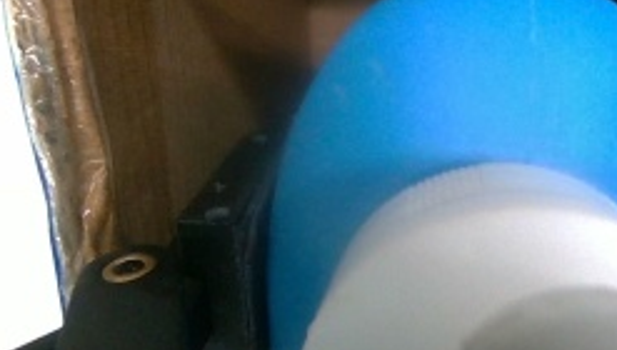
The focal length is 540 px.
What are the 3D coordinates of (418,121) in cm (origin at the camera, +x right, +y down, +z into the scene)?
(1.4, -0.7, 7.0)

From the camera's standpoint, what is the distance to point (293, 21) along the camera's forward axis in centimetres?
20.5

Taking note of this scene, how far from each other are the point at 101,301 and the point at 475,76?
0.054 meters

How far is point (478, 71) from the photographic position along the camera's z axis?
68 mm

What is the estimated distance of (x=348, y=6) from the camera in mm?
225

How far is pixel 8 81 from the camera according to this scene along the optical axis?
27.6 cm

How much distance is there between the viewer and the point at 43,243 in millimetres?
304

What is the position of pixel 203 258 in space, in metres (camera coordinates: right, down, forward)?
(-0.014, 0.011, 0.079)

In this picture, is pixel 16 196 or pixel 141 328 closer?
pixel 141 328

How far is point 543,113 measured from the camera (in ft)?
0.219

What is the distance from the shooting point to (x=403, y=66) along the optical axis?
71 mm

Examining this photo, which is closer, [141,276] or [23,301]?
[141,276]

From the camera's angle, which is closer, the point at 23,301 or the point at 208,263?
the point at 208,263

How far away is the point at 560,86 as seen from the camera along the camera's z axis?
6.7 cm

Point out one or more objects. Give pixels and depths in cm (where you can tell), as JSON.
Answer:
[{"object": "white cap", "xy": [528, 313]}, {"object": "blue bottle", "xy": [490, 101], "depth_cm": 6.7}]

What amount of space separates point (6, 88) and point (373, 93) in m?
0.255

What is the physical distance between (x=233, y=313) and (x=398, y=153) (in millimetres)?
33
